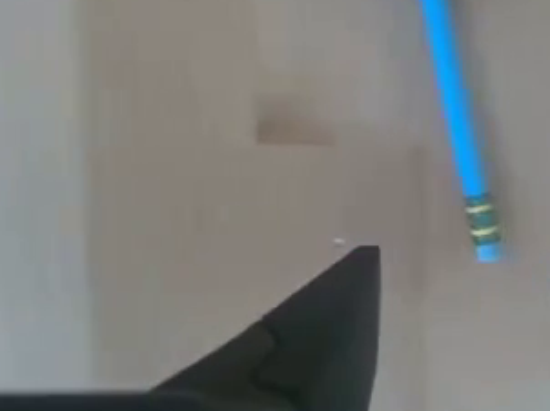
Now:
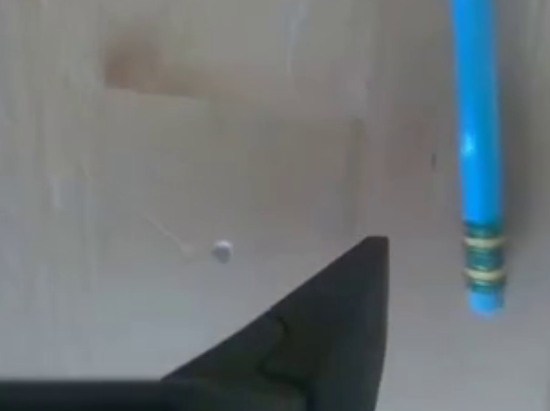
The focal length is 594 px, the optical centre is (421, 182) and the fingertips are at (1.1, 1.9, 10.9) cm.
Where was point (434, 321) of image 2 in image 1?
[455, 275]
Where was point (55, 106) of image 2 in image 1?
[227, 157]
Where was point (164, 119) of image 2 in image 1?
[295, 159]
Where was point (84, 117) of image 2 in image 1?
[245, 162]
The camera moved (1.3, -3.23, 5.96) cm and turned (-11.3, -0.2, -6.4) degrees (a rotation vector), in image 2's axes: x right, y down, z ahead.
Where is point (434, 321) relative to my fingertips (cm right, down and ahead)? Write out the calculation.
Match in image 1: (455, 275)
Lens distortion: small
Without the rotation = (455, 275) rotated by (11.3, 0.2, 6.4) degrees = (453, 161)
Shift in y = 161 − 321 = -160 px
Pixels from centre = 161 − 182 = -21 px
Depth = (focal length × move down − pixels from centre × move ahead) ÷ shift = (594 × (-3.23) − (-21) × 5.96) ÷ (-160) = (-1918.62 − (-125.16)) ÷ (-160) = -1793.46 ÷ (-160) = 11.2 cm
Right of the camera = (x − centre x) × depth ÷ focal length = (434 − 421) × 11.2 ÷ 594 = 0.2 cm
Down from the camera = (y − centre y) × depth ÷ focal length = (321 − 182) × 11.2 ÷ 594 = 2.6 cm
From the fingertips = (right, down, depth) − fingertips = (0.2, 2.6, 11.2) − (1.1, 1.9, 10.9) = (-0.9, 0.7, 0.3) cm
If I closed now, would that point be between the fingertips? yes
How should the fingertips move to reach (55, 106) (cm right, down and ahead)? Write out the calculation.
Match in image 1: (227, 157)
Lens distortion: small
Without the rotation = (227, 157) rotated by (11.3, 0.2, 6.4) degrees = (234, 15)
Shift in x = 234 − 55 = 179 px
Pixels from centre = 234 − 421 = -187 px
Depth = (focal length × move right − pixels from centre × move ahead) ÷ shift = (594 × 1.3 − (-187) × 5.96) ÷ 179 = (772.2 − (-1114.52)) ÷ 179 = 1886.72 ÷ 179 = 10.5 cm
Right of the camera = (x − centre x) × depth ÷ focal length = (55 − 421) × 10.5 ÷ 594 = -6.5 cm
Down from the camera = (y − centre y) × depth ÷ focal length = (106 − 182) × 10.5 ÷ 594 = -1.3 cm
From the fingertips = (right, down, depth) − fingertips = (-6.5, -1.3, 10.5) − (1.1, 1.9, 10.9) = (-7.6, -3.2, -0.4) cm
If I closed now, would that point be between the fingertips? no
